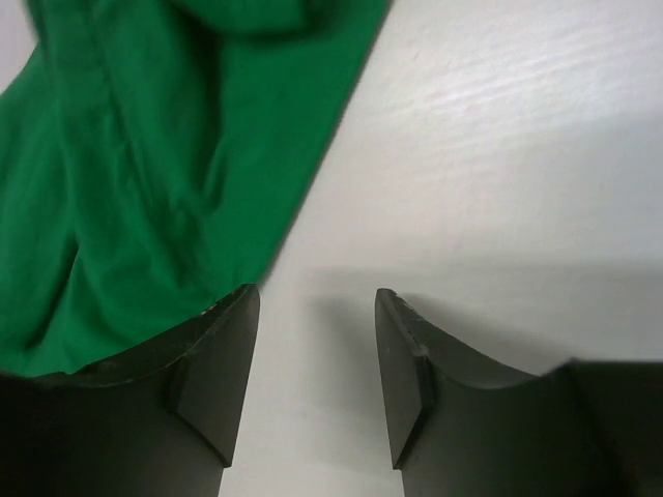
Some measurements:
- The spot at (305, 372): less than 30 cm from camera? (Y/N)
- Y
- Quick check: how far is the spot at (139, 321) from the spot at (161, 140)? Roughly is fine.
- 9 cm
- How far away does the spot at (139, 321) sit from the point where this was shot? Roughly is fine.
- 20 cm
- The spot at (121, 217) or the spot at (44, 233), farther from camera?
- The spot at (44, 233)
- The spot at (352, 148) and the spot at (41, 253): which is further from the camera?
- The spot at (41, 253)
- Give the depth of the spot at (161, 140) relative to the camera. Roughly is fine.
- 18 cm
